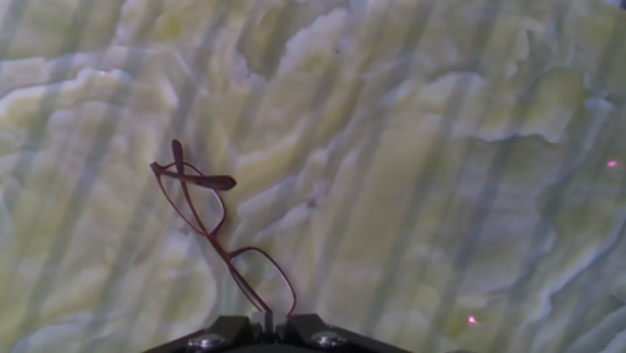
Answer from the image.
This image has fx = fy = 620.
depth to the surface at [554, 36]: 0.395 m
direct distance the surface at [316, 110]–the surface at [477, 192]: 0.113 m
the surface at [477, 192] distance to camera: 0.395 m
